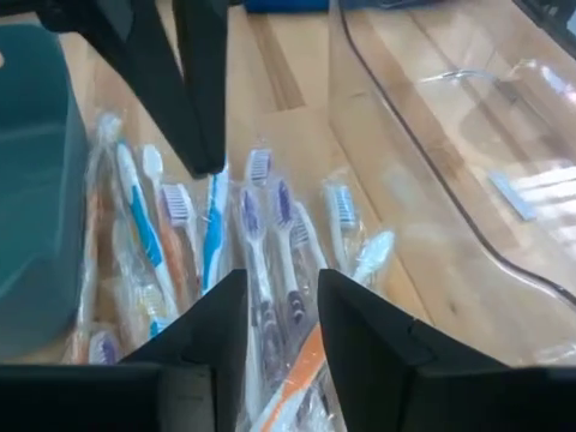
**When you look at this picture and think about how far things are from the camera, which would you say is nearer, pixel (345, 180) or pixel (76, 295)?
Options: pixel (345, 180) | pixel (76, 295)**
pixel (76, 295)

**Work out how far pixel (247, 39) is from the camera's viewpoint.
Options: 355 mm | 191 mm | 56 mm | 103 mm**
355 mm

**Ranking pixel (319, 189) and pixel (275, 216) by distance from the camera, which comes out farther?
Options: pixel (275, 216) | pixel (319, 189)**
pixel (319, 189)

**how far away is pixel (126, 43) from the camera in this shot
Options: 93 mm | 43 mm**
93 mm

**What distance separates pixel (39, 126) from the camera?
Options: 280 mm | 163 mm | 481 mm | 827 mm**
280 mm

